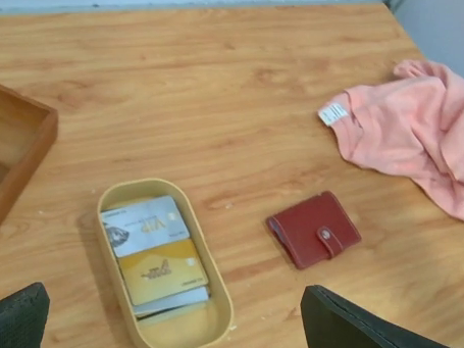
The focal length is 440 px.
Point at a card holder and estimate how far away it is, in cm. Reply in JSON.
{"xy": [312, 228], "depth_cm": 54.1}
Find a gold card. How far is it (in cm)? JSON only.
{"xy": [162, 270], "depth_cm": 46.1}
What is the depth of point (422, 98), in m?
0.642
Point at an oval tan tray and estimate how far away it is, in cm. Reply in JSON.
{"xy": [168, 338], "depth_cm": 44.8}
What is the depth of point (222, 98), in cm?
63.0
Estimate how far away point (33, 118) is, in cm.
50.0
